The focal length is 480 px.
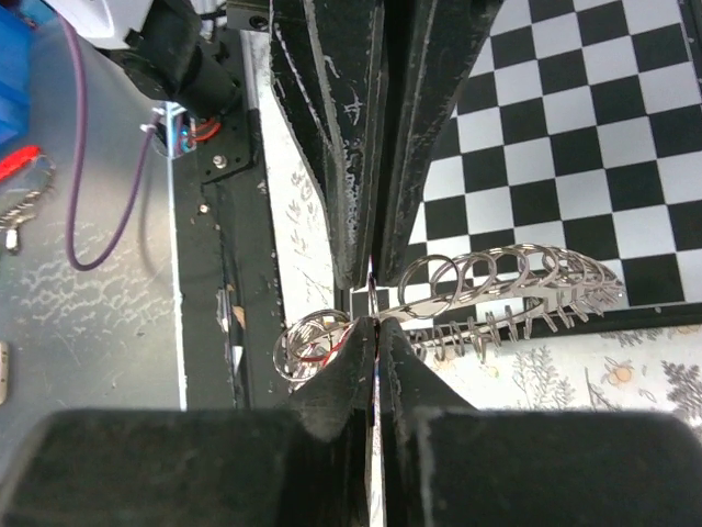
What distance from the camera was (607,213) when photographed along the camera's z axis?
338 millimetres

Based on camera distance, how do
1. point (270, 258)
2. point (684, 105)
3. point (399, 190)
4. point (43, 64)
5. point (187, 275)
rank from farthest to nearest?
1. point (43, 64)
2. point (187, 275)
3. point (270, 258)
4. point (684, 105)
5. point (399, 190)

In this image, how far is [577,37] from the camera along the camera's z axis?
378 millimetres

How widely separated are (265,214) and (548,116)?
28.4 cm

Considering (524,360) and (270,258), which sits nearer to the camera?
(524,360)

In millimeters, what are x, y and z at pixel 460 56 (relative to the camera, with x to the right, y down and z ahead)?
(27, -50, 114)

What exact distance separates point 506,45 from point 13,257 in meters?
0.66

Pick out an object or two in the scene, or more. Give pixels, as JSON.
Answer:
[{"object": "keys", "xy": [493, 327]}, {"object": "keyring", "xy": [477, 294]}]

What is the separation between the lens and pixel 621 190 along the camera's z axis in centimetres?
33.8

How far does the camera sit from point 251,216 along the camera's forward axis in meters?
0.50

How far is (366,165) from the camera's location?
121 mm

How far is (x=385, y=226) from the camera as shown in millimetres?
132

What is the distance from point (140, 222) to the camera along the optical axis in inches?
22.42

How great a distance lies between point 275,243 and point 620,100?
32.9 centimetres

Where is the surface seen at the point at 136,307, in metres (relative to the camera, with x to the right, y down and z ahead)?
(-0.238, 0.050, 0.541)

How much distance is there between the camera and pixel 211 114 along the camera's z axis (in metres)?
0.54

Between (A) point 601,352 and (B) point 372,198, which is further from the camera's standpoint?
(A) point 601,352

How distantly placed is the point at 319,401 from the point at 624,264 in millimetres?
317
